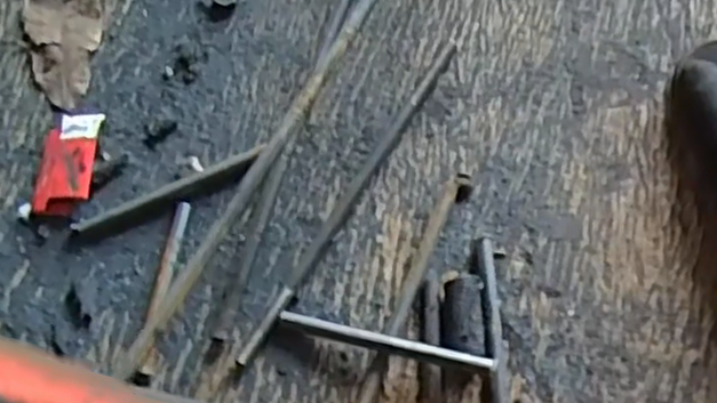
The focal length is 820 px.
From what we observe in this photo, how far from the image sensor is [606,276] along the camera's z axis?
23.27 inches

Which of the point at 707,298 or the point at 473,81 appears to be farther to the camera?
the point at 473,81

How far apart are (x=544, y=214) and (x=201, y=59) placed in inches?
11.74

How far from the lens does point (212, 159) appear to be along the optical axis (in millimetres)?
640

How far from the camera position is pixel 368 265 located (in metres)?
0.60

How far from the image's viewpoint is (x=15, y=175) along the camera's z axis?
63.7 centimetres

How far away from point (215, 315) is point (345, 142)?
0.17 m

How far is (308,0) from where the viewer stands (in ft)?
2.23

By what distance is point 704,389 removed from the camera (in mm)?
564

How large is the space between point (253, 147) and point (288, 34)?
0.342 feet

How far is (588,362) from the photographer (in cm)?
57.1

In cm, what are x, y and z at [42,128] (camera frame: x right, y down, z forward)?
(-25.2, -5.8, 65.1)

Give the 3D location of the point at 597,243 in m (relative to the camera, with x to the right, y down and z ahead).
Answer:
(0.174, 0.031, 0.599)

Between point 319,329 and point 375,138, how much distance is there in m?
0.16

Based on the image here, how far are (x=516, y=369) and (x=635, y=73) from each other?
253 mm

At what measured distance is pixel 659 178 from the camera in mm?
614

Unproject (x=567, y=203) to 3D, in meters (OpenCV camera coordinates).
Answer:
(0.155, 0.002, 0.610)

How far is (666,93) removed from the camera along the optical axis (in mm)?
633

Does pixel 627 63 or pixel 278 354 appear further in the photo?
pixel 627 63

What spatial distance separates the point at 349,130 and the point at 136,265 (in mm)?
191
